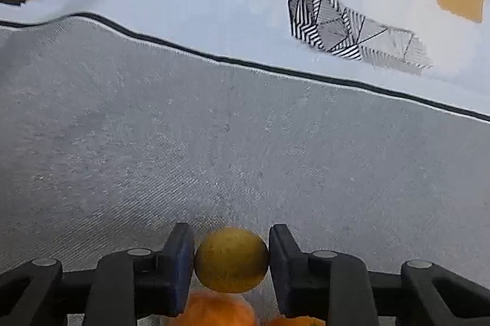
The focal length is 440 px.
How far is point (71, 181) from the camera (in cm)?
20.6
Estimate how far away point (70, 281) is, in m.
0.090
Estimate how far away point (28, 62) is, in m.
0.232
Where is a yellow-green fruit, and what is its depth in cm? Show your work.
Pixel: (230, 262)
Opposite edges: (231, 227), (231, 292)
Apparent size = 292 - 227 = 65 px
Physical size ≈ 2.2 cm
Distance from the camera = focal length × physical size / apparent size = 440 × 2.2 / 65 = 14.9 cm
